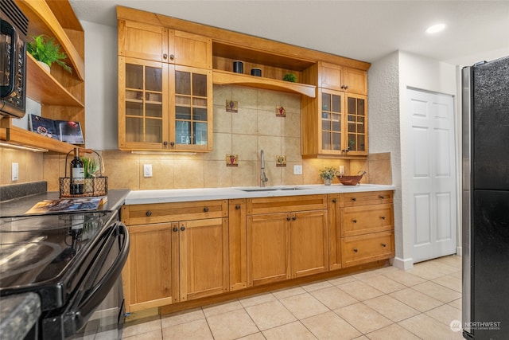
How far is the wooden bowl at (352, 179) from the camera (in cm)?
289.3
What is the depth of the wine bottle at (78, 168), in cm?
168.8
